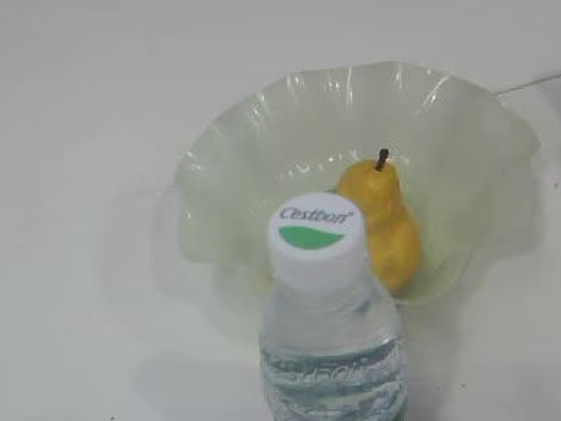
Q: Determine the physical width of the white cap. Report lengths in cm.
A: Approximately 3.0cm.
